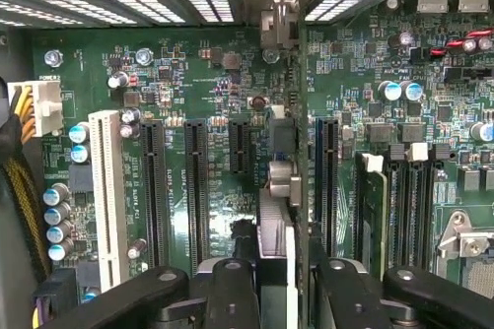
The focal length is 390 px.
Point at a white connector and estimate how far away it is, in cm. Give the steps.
Pixel: (45, 92)
Edge pixels: (33, 81), (38, 136)
Size in pixels = sqrt((38 - 33)^2 + (136 - 81)^2) = 55 px
Real size: about 2.3 cm
Distance from the camera = focal length * real size / size in pixels = 390 * 2.3 / 55 = 16.3 cm
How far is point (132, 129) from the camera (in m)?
0.176
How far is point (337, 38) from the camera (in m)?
0.181
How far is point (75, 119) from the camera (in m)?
0.183
